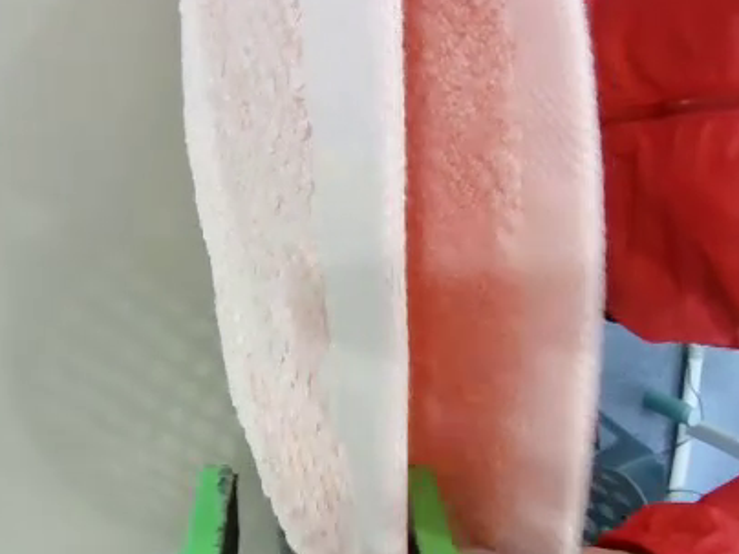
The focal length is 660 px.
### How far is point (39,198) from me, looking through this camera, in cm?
40.9 cm.

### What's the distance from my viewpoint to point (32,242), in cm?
41.0 cm.

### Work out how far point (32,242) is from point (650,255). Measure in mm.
466 mm.

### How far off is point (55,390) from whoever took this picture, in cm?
42.7 cm.

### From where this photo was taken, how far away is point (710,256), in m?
0.438 m.

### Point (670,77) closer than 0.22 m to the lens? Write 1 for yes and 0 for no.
0

